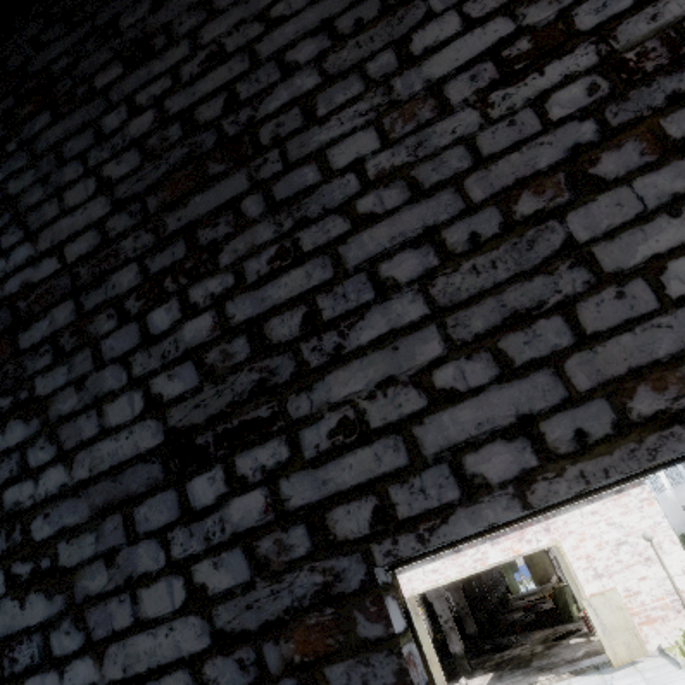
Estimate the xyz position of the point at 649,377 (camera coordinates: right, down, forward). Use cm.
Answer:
(151, 18, 276)

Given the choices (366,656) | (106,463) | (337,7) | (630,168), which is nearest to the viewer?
(366,656)

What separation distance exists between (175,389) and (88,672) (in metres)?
1.81

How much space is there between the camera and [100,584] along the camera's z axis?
333cm

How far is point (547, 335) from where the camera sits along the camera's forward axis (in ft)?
9.79

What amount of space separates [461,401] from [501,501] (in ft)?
1.85

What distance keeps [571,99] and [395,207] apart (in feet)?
3.85

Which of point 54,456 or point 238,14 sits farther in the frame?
point 238,14

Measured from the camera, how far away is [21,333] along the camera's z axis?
169 inches

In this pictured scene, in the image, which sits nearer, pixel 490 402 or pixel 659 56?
pixel 490 402

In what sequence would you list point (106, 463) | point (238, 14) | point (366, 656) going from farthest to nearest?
point (238, 14) → point (106, 463) → point (366, 656)

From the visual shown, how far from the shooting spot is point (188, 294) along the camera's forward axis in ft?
12.7

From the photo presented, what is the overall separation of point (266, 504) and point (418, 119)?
262cm

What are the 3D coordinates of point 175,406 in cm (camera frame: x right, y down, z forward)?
(-111, 43, 360)

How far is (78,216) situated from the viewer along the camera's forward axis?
4.51 metres

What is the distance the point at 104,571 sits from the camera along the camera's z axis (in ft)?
11.0

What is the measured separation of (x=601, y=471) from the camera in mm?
2675

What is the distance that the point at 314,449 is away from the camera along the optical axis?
3.18 meters

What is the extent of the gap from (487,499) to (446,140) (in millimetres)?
2216

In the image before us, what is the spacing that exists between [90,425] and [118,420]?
0.78 ft

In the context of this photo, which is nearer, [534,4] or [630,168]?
[630,168]

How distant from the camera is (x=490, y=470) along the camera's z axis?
2837 mm

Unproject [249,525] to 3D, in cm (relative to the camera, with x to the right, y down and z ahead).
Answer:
(-55, 108, 315)
